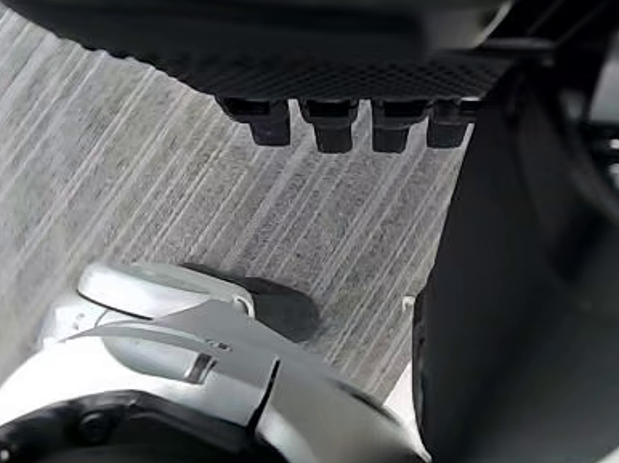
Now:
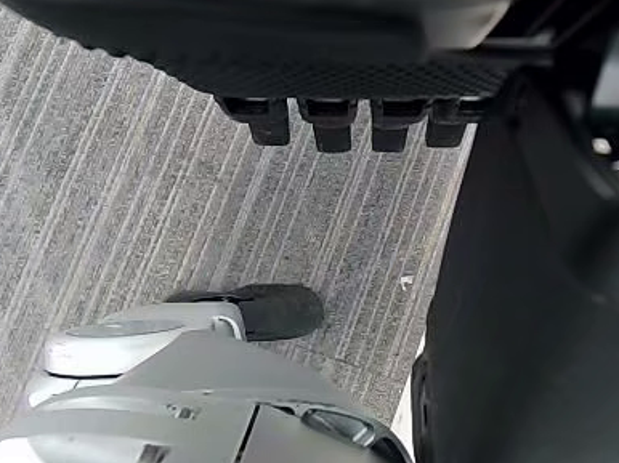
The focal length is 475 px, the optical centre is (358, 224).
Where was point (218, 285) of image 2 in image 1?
[227, 269]
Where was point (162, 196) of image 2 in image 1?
[193, 171]
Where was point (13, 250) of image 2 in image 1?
[39, 194]
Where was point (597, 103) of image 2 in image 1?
on the gripper
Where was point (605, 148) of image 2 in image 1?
moved
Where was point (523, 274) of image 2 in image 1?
on the gripper
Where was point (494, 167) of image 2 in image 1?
on the gripper
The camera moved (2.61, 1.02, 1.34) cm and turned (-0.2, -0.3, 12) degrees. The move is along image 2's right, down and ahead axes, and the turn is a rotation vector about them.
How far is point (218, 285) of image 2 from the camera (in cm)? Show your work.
Same point in image 1: (227, 269)
Lens distortion: small
With the camera's turn undone = (227, 269) rotated by (0.2, 0.3, -12) degrees = (242, 293)
Shift in x = 242 - 218 = 24 px
Pixels from centre = 242 - 358 = -116 px
Depth = (focal length * move right - pixels from centre * move ahead) / shift = (475 * 2.61 - (-116) * 1.34) / 24 = (1239.75 - (-155.44)) / 24 = 1395.19 / 24 = 58.1 cm
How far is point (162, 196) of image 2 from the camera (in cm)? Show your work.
Same point in image 1: (193, 171)
Lens distortion: small
With the camera's turn undone = (193, 171) rotated by (0.2, 0.3, -12) degrees = (188, 205)
Shift in x = 188 - 162 = 26 px
Pixels from centre = 188 - 358 = -170 px
Depth = (focal length * move right - pixels from centre * move ahead) / shift = (475 * 2.61 - (-170) * 1.34) / 26 = (1239.75 - (-227.8)) / 26 = 1467.55 / 26 = 56.4 cm
